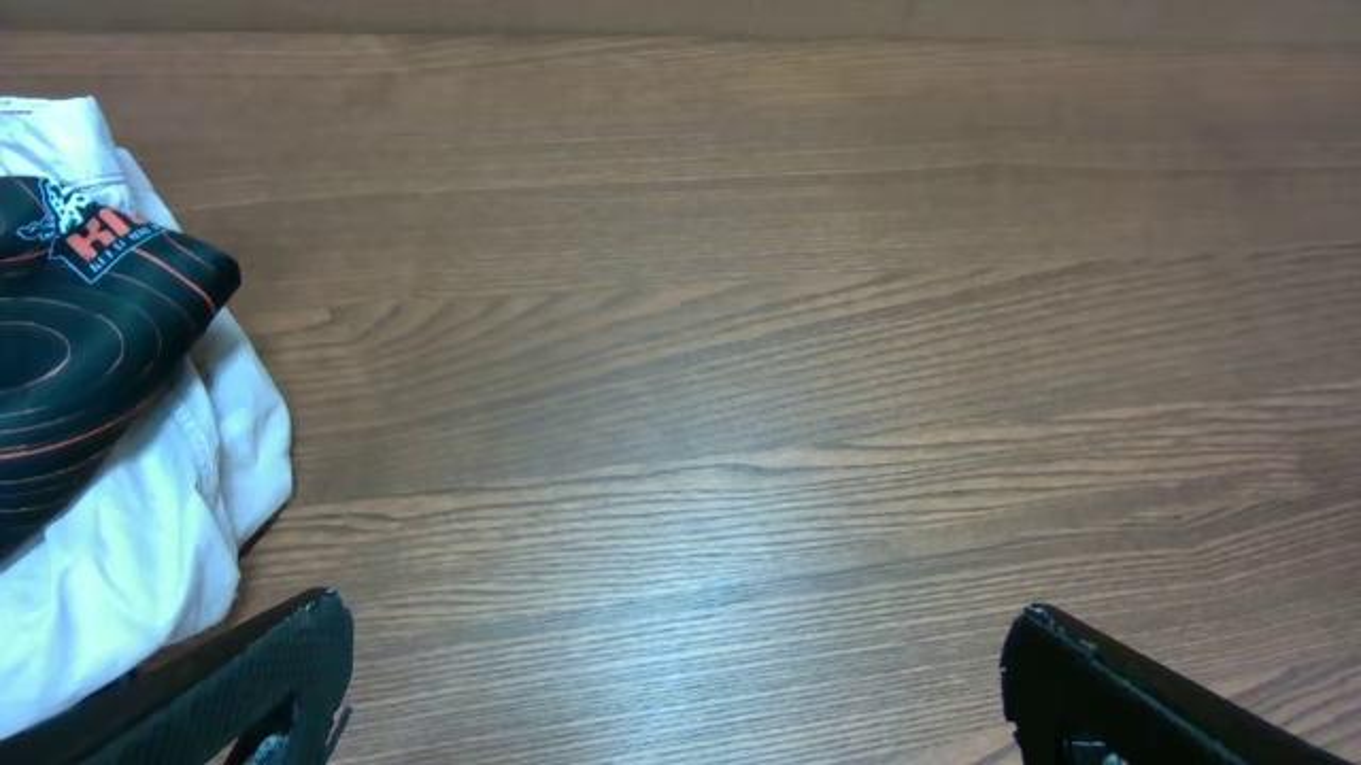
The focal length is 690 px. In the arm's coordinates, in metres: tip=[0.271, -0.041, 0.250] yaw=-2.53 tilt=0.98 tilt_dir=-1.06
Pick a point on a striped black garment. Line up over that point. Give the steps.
Striped black garment: at (115, 287)
Spot straight below the gripper: (598, 729)
Offset right in the image ≈ -0.210 m
Offset up in the image ≈ 0.152 m
Image right, in the arm's axes = (cos(yaw), sin(yaw)) = (cos(-2.53), sin(-2.53)) = (-0.819, -0.574)
Image up, in the arm's axes = (-sin(yaw), cos(yaw)) = (0.574, -0.819)
Move = offset right × image right + offset up × image up = -0.210 × (-0.819, -0.574) + 0.152 × (0.574, -0.819) = (0.259, -0.004) m
Goal = tip + move = (0.271, -0.041) + (0.259, -0.004) = (0.530, -0.045) m
Distance to move = √(0.259² + (-0.004)²) = 0.259 m
Lined up to begin with (within 0.02 m)? 0.259 ≥ 0.02, so no
